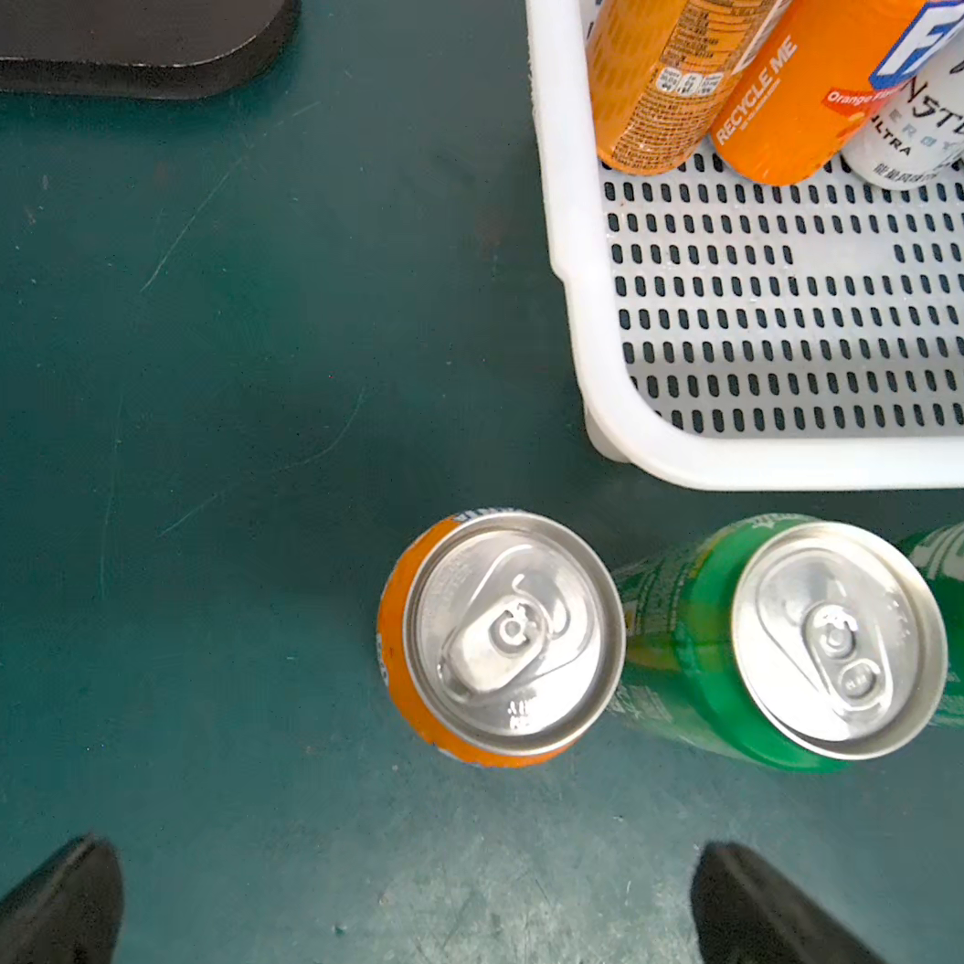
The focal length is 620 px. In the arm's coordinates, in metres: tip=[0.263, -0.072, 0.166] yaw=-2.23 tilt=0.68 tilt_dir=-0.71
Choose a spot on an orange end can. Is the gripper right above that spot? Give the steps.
Orange end can: at (504, 636)
Going straight down, the gripper lands at: (392, 753)
Offset right in the image ≈ 0.024 m
Offset up in the image ≈ 0.038 m
Image right, in the arm's axes = (cos(yaw), sin(yaw)) = (cos(-2.23), sin(-2.23)) = (-0.612, -0.790)
Image up, in the arm's axes = (-sin(yaw), cos(yaw)) = (0.790, -0.612)
Move = offset right * image right + offset up * image up = 0.024 * (-0.612, -0.790) + 0.038 * (0.790, -0.612) = (0.015, -0.042) m
New position = tip + move = (0.263, -0.072) + (0.015, -0.042) = (0.278, -0.114) m
Distance to move = sqrt(0.015^2 + (-0.042)^2) = 0.045 m
Lined up (within 0.02 m)? 0.045 >= 0.02, so no
